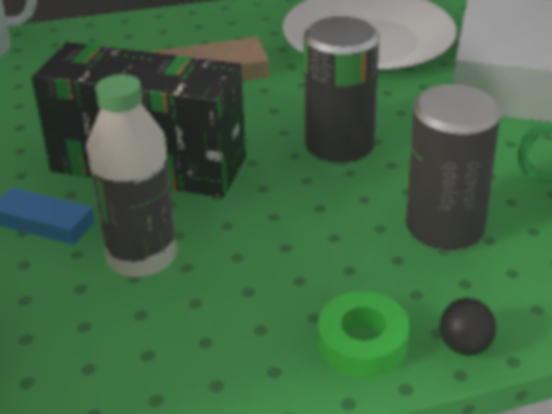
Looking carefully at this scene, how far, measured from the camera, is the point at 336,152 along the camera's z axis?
79.5 centimetres

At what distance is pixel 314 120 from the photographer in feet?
2.578

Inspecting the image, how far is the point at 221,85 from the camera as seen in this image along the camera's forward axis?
0.728 meters

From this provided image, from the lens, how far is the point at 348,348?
2.009 ft

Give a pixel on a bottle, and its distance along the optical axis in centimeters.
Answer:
(130,180), 64.5 centimeters

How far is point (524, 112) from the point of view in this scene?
852 mm

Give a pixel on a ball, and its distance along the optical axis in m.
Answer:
(468, 326), 0.602 m

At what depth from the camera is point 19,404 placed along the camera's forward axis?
61.2 centimetres

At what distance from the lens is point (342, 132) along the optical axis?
78.1 cm

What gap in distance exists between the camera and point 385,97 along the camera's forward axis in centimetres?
89.5
